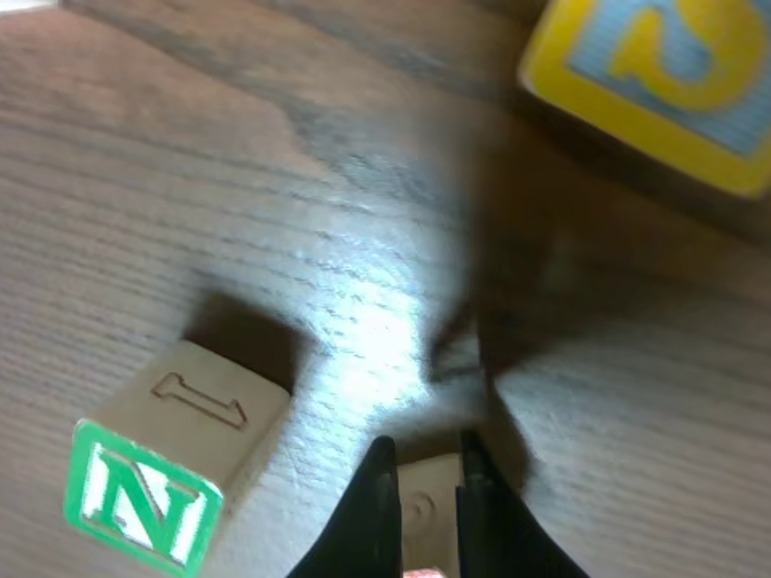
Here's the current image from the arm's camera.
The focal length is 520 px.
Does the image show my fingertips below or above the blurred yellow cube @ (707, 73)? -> Below
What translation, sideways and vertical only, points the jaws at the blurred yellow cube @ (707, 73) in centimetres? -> Right: 3.1 cm, up: 6.9 cm
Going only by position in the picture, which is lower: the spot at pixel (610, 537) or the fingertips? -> The spot at pixel (610, 537)
